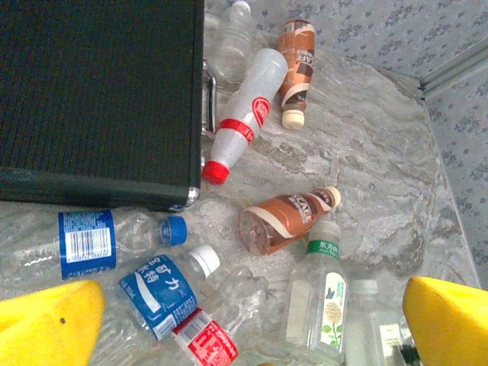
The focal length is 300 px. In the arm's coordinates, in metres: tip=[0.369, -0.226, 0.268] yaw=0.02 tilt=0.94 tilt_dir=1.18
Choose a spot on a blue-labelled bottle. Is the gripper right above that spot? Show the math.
Blue-labelled bottle: at (161, 293)
Spot straight below the gripper: (145, 300)
Error right in the picture ≈ 0.012 m
Error up in the picture ≈ 0.007 m
Picture right, in the arm's axes = (cos(yaw), sin(yaw)) = (cos(0.02), sin(0.02)) = (1.000, 0.020)
Picture up, in the arm's axes = (-sin(yaw), cos(yaw)) = (-0.020, 1.000)
Move = error right · picture right + error up · picture up = 0.012 · (1.000, 0.020) + 0.007 · (-0.020, 1.000) = (0.012, 0.007) m
Target = tip + move = (0.369, -0.226) + (0.012, 0.007) = (0.381, -0.219) m
Distance to move = √(0.012² + 0.007²) = 0.014 m
Lined up (within 0.02 m)? 0.014 < 0.02, so yes
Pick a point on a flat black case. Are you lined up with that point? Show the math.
Flat black case: at (100, 91)
Spot straight below the gripper: (145, 300)
Error right in the picture ≈ -0.065 m
Error up in the picture ≈ 0.181 m
Picture right, in the arm's axes = (cos(yaw), sin(yaw)) = (cos(0.02), sin(0.02)) = (1.000, 0.020)
Picture up, in the arm's axes = (-sin(yaw), cos(yaw)) = (-0.020, 1.000)
Move = error right · picture right + error up · picture up = -0.065 · (1.000, 0.020) + 0.181 · (-0.020, 1.000) = (-0.069, 0.180) m
Target = tip + move = (0.369, -0.226) + (-0.069, 0.180) = (0.300, -0.046) m
Distance to move = √((-0.069)² + 0.180²) = 0.193 m
Lined up (within 0.02 m)? 0.193 ≥ 0.02, so no
